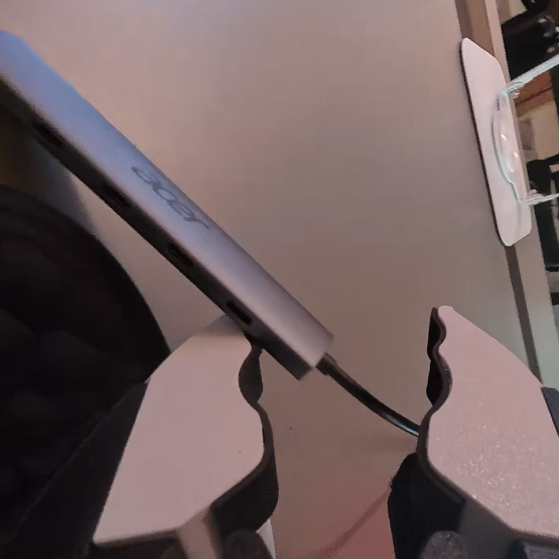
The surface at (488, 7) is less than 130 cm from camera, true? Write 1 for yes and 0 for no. 1
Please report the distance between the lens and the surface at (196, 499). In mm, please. 65 mm, roughly.
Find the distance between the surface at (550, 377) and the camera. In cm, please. I'd say 49.4 cm.
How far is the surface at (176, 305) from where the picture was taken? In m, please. Estimated at 0.149 m.
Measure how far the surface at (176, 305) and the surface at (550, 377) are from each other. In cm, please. That's roughly 56.7 cm.
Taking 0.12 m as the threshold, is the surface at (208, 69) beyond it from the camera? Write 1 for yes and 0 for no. 1
